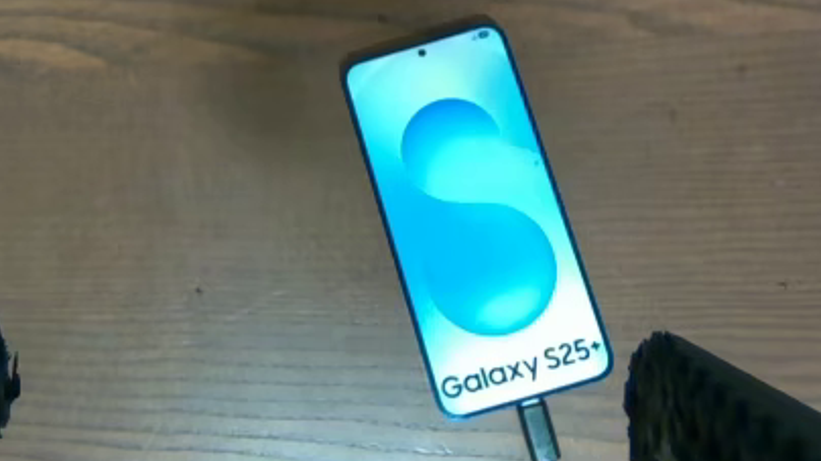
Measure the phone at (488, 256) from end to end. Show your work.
True size ≈ 15.9 cm
Edge pixels: (423, 36), (529, 396)
Size in the image = √((529 - 423)² + (396 - 36)²) = 375 px
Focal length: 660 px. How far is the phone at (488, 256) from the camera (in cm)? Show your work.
Depth = focal length · true size / size in the image = 660 · 15.9 / 375 = 28.0 cm
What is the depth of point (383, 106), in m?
0.292
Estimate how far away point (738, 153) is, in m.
0.290
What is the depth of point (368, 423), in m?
0.280
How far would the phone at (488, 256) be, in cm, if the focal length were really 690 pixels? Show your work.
Depth = focal length · true size / size in the image = 690 · 15.9 / 375 = 29.3 cm
